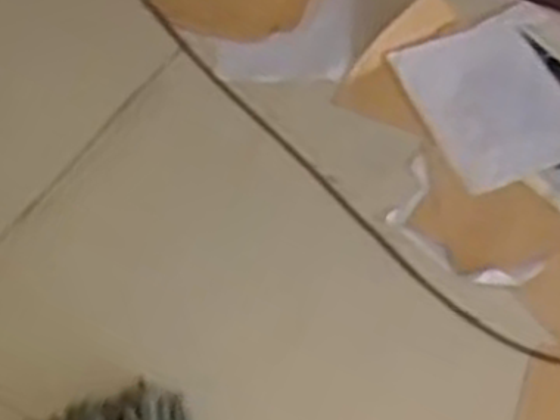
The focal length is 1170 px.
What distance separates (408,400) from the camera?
1.457 m

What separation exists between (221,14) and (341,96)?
0.273 metres

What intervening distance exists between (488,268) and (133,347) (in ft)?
1.578

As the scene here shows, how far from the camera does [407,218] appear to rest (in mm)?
1638

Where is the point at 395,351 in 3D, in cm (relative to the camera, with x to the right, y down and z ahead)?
(15.0, 18.3, 150.5)

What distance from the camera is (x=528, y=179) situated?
1.660 meters

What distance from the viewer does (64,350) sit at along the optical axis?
1537 mm

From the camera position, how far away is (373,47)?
72.12 inches

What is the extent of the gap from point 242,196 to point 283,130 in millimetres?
176

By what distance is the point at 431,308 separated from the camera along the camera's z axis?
1.540 m

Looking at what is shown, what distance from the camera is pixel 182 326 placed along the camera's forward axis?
1.514m

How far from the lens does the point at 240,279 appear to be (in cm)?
155.5

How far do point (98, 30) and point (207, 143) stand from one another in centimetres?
33.2

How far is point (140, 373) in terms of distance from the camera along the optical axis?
151.1cm

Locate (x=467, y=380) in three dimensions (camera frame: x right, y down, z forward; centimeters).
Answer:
(23.9, 21.7, 147.1)

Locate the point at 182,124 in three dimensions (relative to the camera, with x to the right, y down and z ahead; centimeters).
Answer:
(-14.1, -12.4, 173.6)

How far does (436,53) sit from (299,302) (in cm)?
49.3
